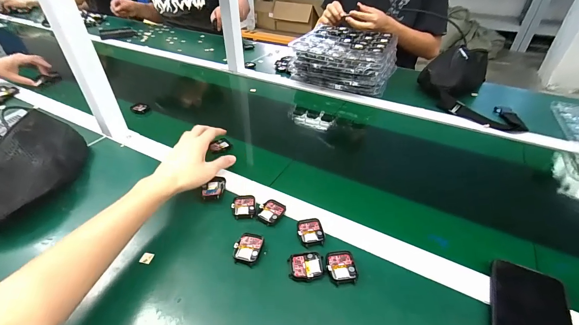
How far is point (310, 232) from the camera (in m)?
0.428
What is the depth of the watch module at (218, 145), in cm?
61.3
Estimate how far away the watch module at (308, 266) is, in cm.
38.8
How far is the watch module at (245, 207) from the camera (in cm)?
46.9
